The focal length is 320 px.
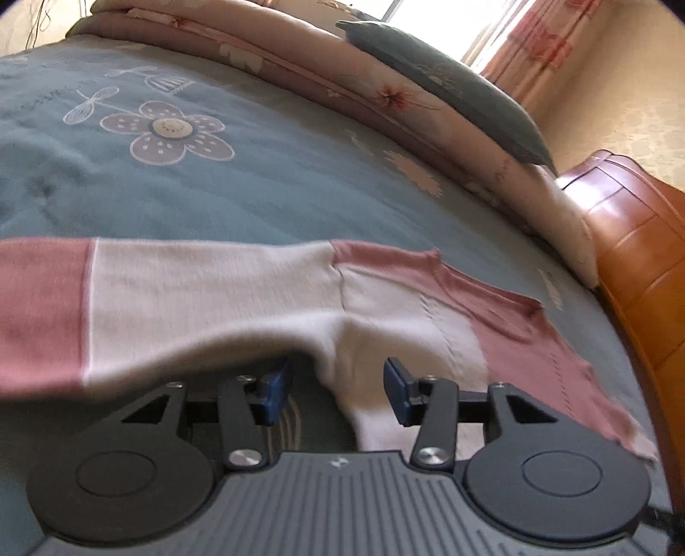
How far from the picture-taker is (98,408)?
0.364 feet

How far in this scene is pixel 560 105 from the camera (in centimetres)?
164.7

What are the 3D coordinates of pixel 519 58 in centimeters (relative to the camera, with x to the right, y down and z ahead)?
(128.3, -161.4, 153.0)

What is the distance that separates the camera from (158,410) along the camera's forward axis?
79 mm

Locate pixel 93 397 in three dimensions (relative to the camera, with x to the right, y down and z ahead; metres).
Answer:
(-0.115, 0.052, 0.110)

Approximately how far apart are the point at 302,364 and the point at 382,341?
5.4 cm

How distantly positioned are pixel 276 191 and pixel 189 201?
97mm

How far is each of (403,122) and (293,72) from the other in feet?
0.97

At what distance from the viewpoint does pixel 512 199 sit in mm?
752

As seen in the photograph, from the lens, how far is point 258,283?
206 mm

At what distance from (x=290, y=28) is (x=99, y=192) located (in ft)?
2.21

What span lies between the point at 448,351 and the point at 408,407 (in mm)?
165

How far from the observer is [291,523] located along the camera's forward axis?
4.1 centimetres

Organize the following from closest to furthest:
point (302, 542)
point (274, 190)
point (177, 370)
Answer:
point (302, 542), point (177, 370), point (274, 190)

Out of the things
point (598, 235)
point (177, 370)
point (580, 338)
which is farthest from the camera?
point (598, 235)

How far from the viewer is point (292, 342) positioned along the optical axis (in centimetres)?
16.2

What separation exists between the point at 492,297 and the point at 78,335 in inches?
17.12

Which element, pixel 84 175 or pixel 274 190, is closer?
pixel 84 175

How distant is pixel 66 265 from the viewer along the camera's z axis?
139 millimetres

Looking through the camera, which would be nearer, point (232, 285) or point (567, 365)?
point (232, 285)

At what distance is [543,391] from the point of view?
305mm

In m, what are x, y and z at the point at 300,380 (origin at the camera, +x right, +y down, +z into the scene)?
(-0.022, 0.055, 0.181)

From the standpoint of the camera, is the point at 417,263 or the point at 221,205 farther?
the point at 417,263
